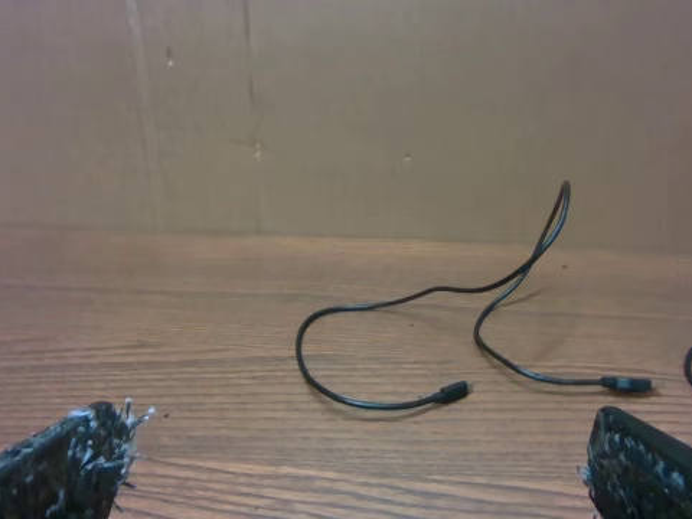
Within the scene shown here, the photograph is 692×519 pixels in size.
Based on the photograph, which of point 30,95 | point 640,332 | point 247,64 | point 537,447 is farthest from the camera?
point 30,95

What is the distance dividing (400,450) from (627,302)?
0.32 meters

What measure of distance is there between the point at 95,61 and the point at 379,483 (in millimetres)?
580

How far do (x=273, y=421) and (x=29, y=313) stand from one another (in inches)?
11.79

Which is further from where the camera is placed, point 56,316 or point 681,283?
point 681,283

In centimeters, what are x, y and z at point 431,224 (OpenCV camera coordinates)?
(11.5, -4.7, 62.1)

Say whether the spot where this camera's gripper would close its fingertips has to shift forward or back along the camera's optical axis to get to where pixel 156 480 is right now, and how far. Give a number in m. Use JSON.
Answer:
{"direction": "forward", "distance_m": 0.203}

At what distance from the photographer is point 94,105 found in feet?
1.98

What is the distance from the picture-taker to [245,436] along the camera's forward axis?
0.33 metres

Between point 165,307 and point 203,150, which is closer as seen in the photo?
point 165,307

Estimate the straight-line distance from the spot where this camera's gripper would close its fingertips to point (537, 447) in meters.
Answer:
0.27

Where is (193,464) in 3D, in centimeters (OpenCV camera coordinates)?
(-9.8, 13.4, 30.7)

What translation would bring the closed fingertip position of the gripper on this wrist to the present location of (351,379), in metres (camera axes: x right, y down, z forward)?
(0.001, 0.063, 0.284)

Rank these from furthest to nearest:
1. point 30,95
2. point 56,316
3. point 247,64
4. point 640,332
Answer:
point 30,95 > point 247,64 > point 56,316 > point 640,332

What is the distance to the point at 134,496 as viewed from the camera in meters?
0.29

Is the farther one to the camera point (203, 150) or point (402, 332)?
point (203, 150)

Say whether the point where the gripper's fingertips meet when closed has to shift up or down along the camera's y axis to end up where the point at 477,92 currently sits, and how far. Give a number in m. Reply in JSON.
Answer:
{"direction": "up", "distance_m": 0.231}

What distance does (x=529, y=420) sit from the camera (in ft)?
1.10

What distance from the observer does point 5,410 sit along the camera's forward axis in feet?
1.16

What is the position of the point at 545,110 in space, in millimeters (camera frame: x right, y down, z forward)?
(238, -178, 545)

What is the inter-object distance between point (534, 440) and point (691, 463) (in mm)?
281

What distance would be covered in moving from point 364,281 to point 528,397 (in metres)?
0.22

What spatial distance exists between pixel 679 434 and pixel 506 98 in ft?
1.28

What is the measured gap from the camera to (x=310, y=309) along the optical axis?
47.5cm

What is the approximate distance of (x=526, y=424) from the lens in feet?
1.09

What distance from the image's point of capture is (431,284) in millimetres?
519

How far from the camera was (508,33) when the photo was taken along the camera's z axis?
51.5 cm
